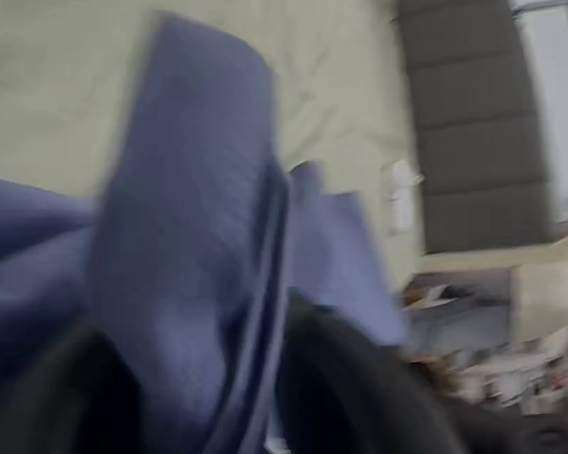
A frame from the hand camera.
Of the surface at (x=418, y=90) and the surface at (x=353, y=19), the one nearer the lens is the surface at (x=353, y=19).
Out of the surface at (x=432, y=249) and the surface at (x=305, y=111), the one further from the camera is the surface at (x=432, y=249).
Measured in 3D, the distance from the surface at (x=420, y=148) to the surface at (x=432, y=249) is twenty-five centimetres.
The depth at the surface at (x=420, y=148) is ninety-five centimetres.
Measured from the camera, the surface at (x=479, y=239) is ninety centimetres away.
Straight-line distance, the surface at (x=353, y=19) to the surface at (x=418, y=90): fifty-five centimetres.
